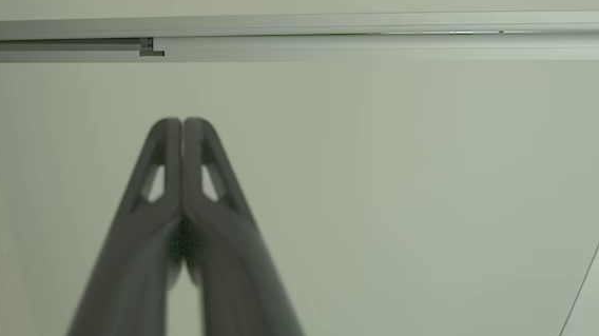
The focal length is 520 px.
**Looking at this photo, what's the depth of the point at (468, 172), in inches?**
35.9 in.

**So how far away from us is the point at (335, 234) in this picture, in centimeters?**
93.9 cm.

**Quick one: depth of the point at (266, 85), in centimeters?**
75.8 cm.

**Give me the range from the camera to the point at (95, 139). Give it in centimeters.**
75.3 cm.

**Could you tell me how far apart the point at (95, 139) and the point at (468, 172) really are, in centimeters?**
60.2 cm.

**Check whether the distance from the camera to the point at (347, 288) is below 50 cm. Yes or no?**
No.

